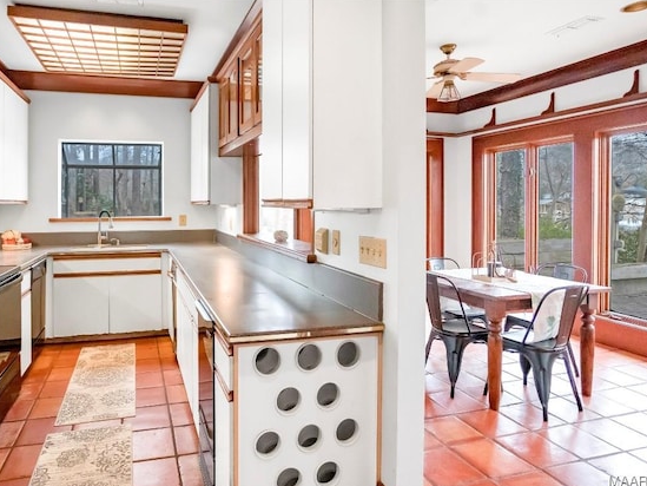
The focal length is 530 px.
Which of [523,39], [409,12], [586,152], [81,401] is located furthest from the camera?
[586,152]

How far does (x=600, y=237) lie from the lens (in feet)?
17.0

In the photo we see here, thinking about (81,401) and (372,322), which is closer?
(372,322)

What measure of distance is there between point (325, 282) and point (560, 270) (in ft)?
9.01

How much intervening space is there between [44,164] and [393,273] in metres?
4.58

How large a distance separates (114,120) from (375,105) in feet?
13.9

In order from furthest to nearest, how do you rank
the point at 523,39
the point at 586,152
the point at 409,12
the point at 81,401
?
the point at 586,152, the point at 523,39, the point at 81,401, the point at 409,12

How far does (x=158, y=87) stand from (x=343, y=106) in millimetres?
4037

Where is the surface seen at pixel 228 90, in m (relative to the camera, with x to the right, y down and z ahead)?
(-0.74, -1.18, 4.11)

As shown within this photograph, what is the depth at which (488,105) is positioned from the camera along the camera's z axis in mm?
6404

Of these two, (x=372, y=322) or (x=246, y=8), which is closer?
(x=372, y=322)

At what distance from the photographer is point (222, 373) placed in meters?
2.01

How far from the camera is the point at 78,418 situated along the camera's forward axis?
3.19 m

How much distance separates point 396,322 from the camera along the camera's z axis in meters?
2.04

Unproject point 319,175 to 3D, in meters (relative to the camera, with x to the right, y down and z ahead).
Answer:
(-0.01, -0.25, 2.01)

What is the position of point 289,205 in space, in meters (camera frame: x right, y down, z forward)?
(-0.15, -0.16, 2.25)

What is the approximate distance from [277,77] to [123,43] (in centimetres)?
221

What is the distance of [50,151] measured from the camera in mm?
5315

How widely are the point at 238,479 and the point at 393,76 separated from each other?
1590 mm

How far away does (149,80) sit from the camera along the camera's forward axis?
211 inches

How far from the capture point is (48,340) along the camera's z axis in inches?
186

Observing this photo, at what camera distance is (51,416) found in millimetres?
3202

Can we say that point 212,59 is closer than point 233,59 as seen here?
No
